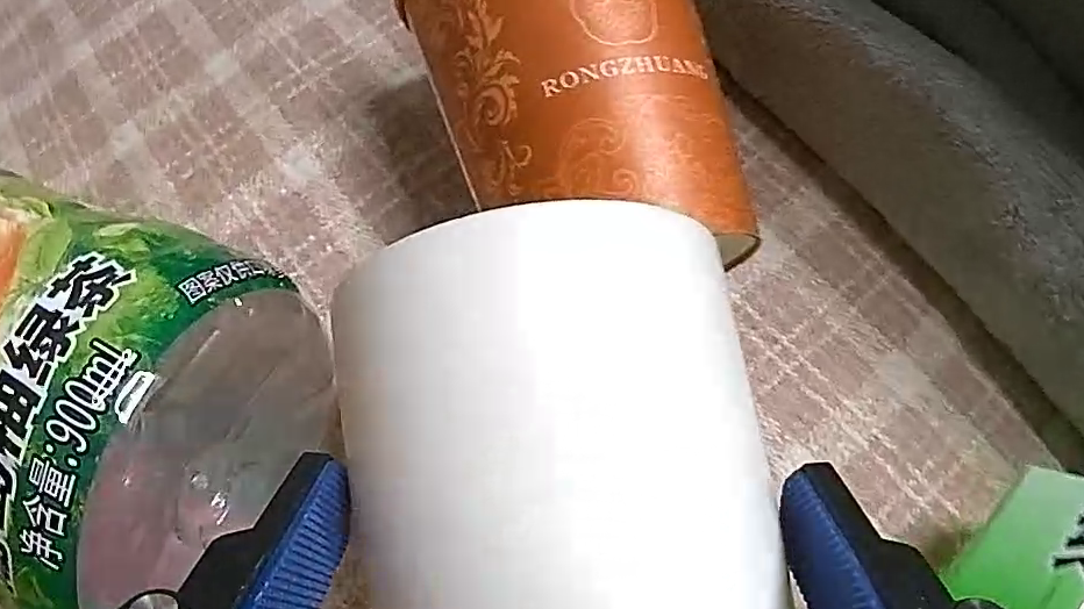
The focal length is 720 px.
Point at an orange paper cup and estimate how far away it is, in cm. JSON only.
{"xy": [579, 62], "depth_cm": 12.5}
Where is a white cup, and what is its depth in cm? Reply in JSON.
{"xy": [568, 527], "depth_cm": 8.5}
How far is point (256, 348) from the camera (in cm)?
10.4
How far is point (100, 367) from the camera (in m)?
0.080
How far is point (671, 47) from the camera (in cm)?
13.1
